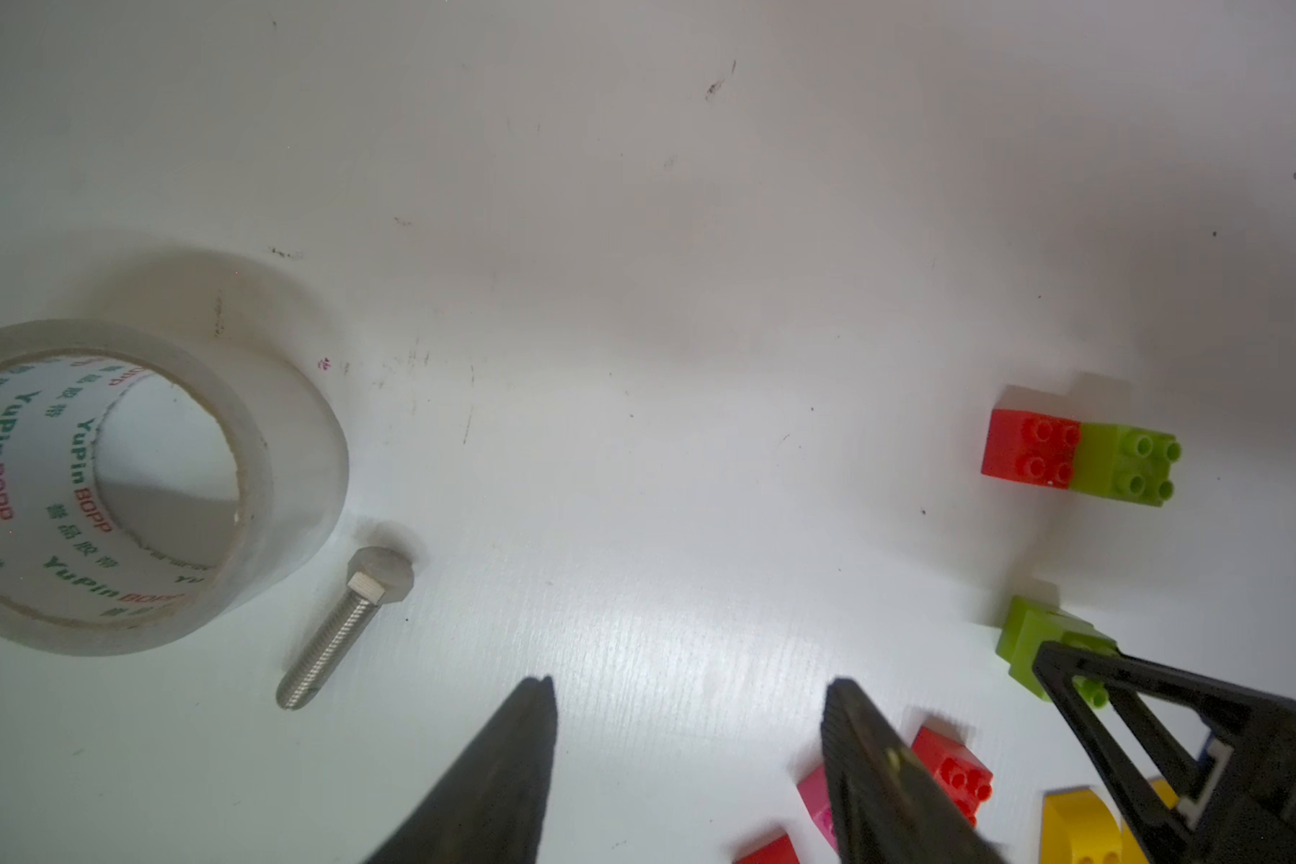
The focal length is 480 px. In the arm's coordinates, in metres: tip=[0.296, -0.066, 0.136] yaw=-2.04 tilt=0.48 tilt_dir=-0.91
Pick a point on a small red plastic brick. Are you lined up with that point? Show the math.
Small red plastic brick: pixel (1031, 442)
Going straight down, the gripper lands at: (630, 538)
Offset right in the image ≈ 0.190 m
Offset up in the image ≈ 0.038 m
Image right, in the arm's axes = (cos(yaw), sin(yaw)) = (cos(-2.04), sin(-2.04)) = (-0.452, -0.892)
Image up, in the arm's axes = (-sin(yaw), cos(yaw)) = (0.892, -0.452)
Move = offset right * image right + offset up * image up = 0.190 * (-0.452, -0.892) + 0.038 * (0.892, -0.452) = (-0.052, -0.187) m
Target = tip + move = (0.296, -0.066) + (-0.052, -0.187) = (0.244, -0.253) m
Distance to move = sqrt((-0.052)^2 + (-0.187)^2) = 0.194 m
Lined up (within 0.02 m)? 0.194 >= 0.02, so no
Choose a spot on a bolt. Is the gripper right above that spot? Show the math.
Bolt: pixel (377, 571)
Going straight down, the gripper lands at: (630, 538)
Offset right in the image ≈ -0.098 m
Offset up in the image ≈ -0.004 m
Image right, in the arm's axes = (cos(yaw), sin(yaw)) = (cos(-2.04), sin(-2.04)) = (-0.452, -0.892)
Image up, in the arm's axes = (-sin(yaw), cos(yaw)) = (0.892, -0.452)
Move = offset right * image right + offset up * image up = -0.098 * (-0.452, -0.892) + (-0.004) * (0.892, -0.452) = (0.041, 0.089) m
Target = tip + move = (0.296, -0.066) + (0.041, 0.089) = (0.337, 0.023) m
Distance to move = sqrt(0.041^2 + 0.089^2) = 0.098 m
Lined up (within 0.02 m)? 0.098 >= 0.02, so no
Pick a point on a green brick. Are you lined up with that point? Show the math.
Green brick: pixel (1121, 465)
Going straight down, the gripper lands at: (630, 538)
Offset right in the image ≈ 0.222 m
Offset up in the image ≈ 0.029 m
Image right, in the arm's axes = (cos(yaw), sin(yaw)) = (cos(-2.04), sin(-2.04)) = (-0.452, -0.892)
Image up, in the arm's axes = (-sin(yaw), cos(yaw)) = (0.892, -0.452)
Move = offset right * image right + offset up * image up = 0.222 * (-0.452, -0.892) + 0.029 * (0.892, -0.452) = (-0.074, -0.211) m
Target = tip + move = (0.296, -0.066) + (-0.074, -0.211) = (0.222, -0.277) m
Distance to move = sqrt((-0.074)^2 + (-0.211)^2) = 0.224 m
Lined up (within 0.02 m)? 0.224 >= 0.02, so no
